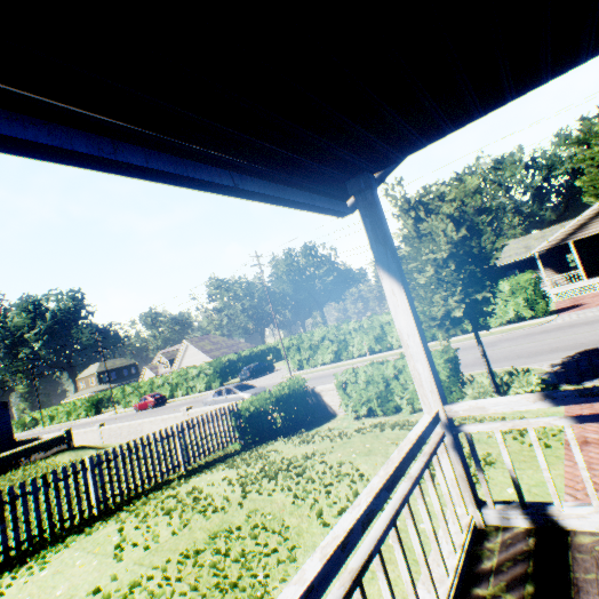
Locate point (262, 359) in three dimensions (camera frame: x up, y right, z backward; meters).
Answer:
(-9.79, -6.18, -60.55)

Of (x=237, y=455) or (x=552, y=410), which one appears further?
(x=237, y=455)

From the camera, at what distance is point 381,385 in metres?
12.5

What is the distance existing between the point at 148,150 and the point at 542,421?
364cm

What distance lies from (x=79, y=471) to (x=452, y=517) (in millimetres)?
8098

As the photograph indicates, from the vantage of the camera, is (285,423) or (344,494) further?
(285,423)

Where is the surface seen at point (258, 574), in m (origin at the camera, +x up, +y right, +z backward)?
(-3.41, -0.51, -4.65)

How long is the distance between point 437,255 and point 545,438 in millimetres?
5020

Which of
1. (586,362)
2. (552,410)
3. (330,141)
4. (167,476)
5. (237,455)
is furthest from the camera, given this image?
(586,362)

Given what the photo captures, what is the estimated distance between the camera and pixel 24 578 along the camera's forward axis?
18.4ft

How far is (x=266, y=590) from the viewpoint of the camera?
4.42 m

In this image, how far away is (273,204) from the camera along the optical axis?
344cm

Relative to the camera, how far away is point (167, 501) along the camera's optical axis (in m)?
7.43

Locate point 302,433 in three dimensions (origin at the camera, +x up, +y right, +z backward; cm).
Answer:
(-426, 8, -1180)

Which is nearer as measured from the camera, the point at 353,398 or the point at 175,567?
the point at 175,567

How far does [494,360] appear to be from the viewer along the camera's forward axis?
53.9 feet

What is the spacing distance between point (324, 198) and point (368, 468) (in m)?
5.09

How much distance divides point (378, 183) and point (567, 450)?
571 cm

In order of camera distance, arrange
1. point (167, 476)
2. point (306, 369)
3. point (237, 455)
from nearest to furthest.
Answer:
point (167, 476) < point (237, 455) < point (306, 369)

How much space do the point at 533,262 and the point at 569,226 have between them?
635 cm

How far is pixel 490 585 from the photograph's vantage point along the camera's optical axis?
2.74m

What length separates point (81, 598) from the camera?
4.70m

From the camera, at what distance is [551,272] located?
35540 mm
